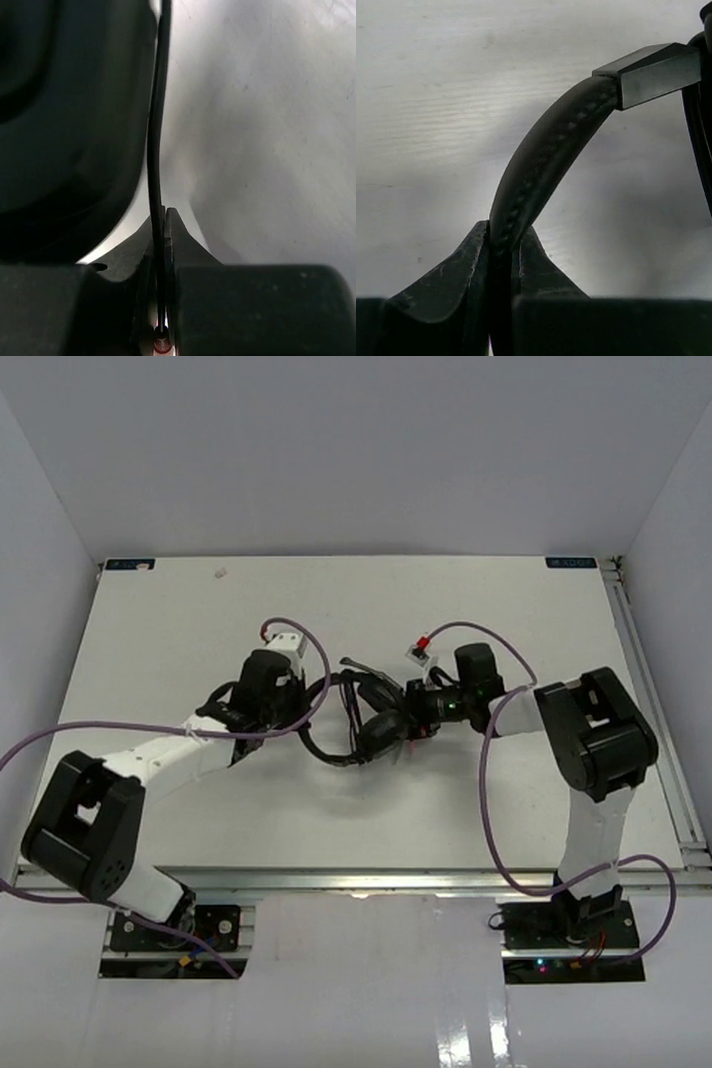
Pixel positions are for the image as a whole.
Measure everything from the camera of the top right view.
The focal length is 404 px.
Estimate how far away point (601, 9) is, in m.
0.225
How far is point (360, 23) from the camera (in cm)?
19.5
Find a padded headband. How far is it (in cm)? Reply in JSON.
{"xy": [544, 157], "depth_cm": 10.8}
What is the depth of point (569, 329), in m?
0.031
